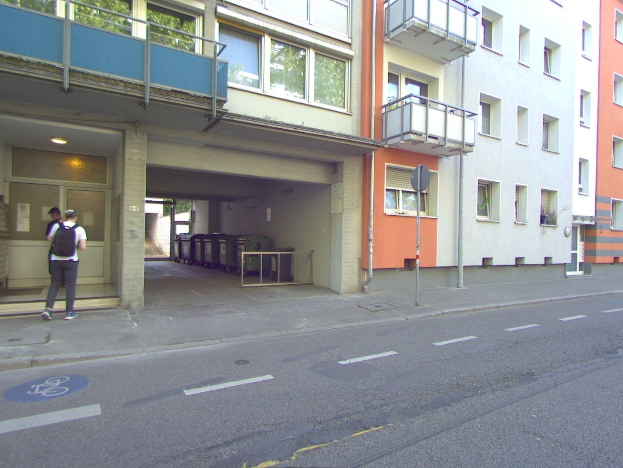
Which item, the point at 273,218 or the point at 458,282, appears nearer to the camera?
the point at 458,282

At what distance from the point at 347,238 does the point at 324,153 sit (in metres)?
2.20

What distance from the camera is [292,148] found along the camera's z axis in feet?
30.8

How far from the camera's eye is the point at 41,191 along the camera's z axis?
28.2 ft

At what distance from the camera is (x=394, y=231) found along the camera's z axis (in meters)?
10.9

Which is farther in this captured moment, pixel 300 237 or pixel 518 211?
pixel 518 211

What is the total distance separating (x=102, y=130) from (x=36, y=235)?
10.6ft

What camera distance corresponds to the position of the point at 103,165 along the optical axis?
30.5ft

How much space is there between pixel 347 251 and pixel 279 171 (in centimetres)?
268

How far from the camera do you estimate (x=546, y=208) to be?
611 inches

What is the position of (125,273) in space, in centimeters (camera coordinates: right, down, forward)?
(-361, 73, 732)

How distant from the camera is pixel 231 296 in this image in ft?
28.3

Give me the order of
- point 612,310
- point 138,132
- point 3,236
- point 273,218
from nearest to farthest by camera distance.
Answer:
point 138,132 → point 3,236 → point 612,310 → point 273,218

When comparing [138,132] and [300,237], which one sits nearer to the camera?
[138,132]

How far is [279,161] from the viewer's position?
9.76 metres

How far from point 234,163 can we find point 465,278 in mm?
8442

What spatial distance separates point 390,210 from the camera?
35.0 feet

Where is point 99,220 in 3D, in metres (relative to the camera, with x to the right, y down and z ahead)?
(-5.21, -0.31, 9.25)

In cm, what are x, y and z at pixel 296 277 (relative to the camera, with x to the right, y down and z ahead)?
(-50, 134, 1234)

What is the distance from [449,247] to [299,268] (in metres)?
4.74

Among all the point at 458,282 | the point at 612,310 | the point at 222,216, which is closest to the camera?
the point at 612,310

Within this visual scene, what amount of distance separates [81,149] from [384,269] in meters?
8.30

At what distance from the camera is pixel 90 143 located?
8.55 metres
